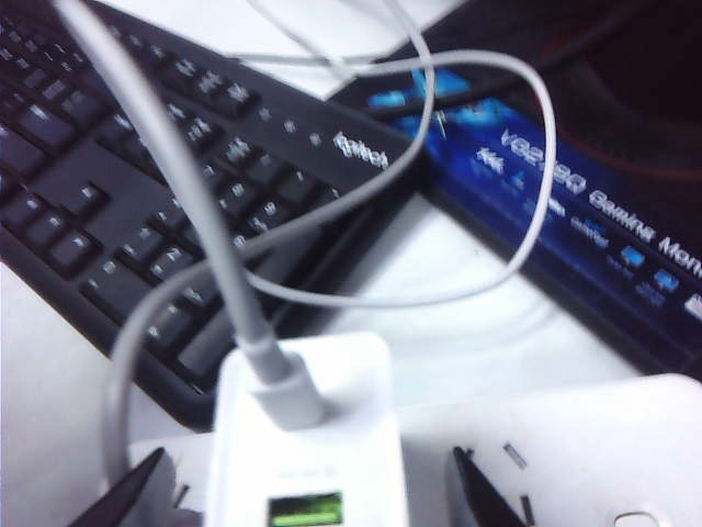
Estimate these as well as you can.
How far in the gripper's pointing direction does the keyboard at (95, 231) lie beyond the fingertips in mm? Roughly is fine. Answer: 122 mm in the pointing direction.
How far do the fingertips need to slide left or right to match up with the keyboard in mm? Roughly is fine. Answer: Looks like 104 mm to the left.
